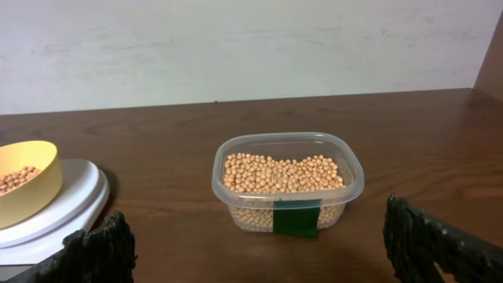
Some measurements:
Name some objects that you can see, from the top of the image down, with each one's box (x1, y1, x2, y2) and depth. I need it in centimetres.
1. clear plastic container: [212, 132, 364, 232], 26.1 cm
2. yellow bowl: [0, 141, 63, 229], 25.7 cm
3. white kitchen scale: [0, 160, 110, 275], 31.4 cm

